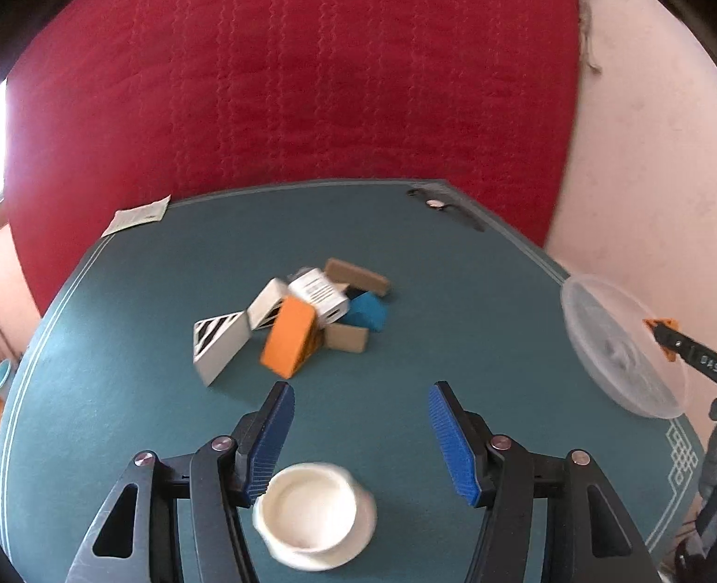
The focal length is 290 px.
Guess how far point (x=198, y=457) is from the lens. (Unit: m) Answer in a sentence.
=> The camera's distance to point (x=198, y=457) comes out to 0.061m.
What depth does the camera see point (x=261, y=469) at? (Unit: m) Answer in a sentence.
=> Point (x=261, y=469) sits 0.069m from the camera.
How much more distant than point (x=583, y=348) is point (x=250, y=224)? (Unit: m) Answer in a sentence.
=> The depth of point (x=250, y=224) minus the depth of point (x=583, y=348) comes out to 0.208m.
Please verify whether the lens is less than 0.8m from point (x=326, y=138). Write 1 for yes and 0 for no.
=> 1
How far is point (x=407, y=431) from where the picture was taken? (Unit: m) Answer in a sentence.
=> The z-distance from the camera to point (x=407, y=431) is 0.173m.
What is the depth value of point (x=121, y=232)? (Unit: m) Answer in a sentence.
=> By my estimate, point (x=121, y=232) is 0.397m from the camera.
